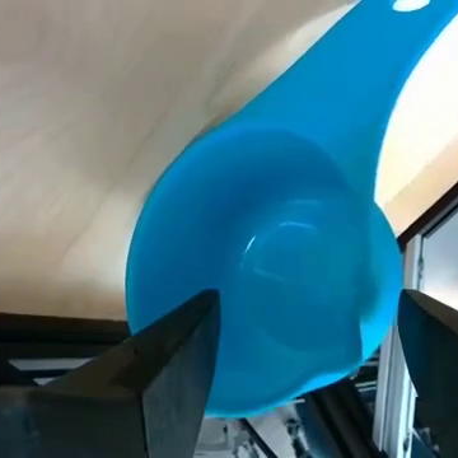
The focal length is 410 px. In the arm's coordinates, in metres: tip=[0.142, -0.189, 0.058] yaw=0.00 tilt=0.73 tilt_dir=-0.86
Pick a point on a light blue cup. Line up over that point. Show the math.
Light blue cup: at (261, 227)
Going straight down, the gripper lands at: (234, 205)
Offset right in the picture ≈ 0.006 m
Offset up in the picture ≈ -0.007 m
Picture right, in the arm's axes = (cos(yaw), sin(yaw)) = (cos(0.00), sin(0.00)) = (1.000, 0.000)
Picture up, in the arm's axes = (-sin(yaw), cos(yaw)) = (0.000, 1.000)
Move = offset right × picture right + offset up × picture up = 0.006 × (1.000, 0.000) + (-0.007) × (0.000, 1.000) = (0.006, -0.007) m
New position = tip + move = (0.142, -0.189) + (0.006, -0.007) = (0.148, -0.196) m
Length of the move = √(0.006² + (-0.007)²) = 0.009 m
Lined up before moving (within 0.02 m)? 0.009 < 0.02, so yes
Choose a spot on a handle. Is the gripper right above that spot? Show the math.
Handle: at (330, 101)
Going straight down, the gripper lands at: (234, 205)
Offset right in the picture ≈ 0.036 m
Offset up in the picture ≈ 0.026 m
Picture right, in the arm's axes = (cos(yaw), sin(yaw)) = (cos(0.00), sin(0.00)) = (1.000, 0.000)
Picture up, in the arm's axes = (-sin(yaw), cos(yaw)) = (0.000, 1.000)
Move = offset right × picture right + offset up × picture up = 0.036 × (1.000, 0.000) + 0.026 × (0.000, 1.000) = (0.036, 0.026) m
New position = tip + move = (0.142, -0.189) + (0.036, 0.026) = (0.178, -0.163) m
Length of the move = √(0.036² + 0.026²) = 0.044 m
Lined up (within 0.02 m)? 0.044 ≥ 0.02, so no
